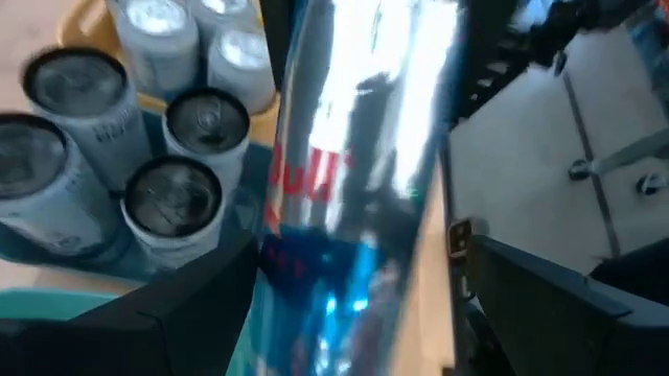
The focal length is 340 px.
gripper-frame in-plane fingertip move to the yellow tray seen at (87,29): 0.255m left and 0.092m up
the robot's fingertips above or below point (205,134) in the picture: below
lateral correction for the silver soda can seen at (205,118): left
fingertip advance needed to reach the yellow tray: 0.264m
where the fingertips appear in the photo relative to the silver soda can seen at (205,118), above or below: below
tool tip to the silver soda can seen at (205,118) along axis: 0.134m
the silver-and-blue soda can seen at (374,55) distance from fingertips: 0.059m
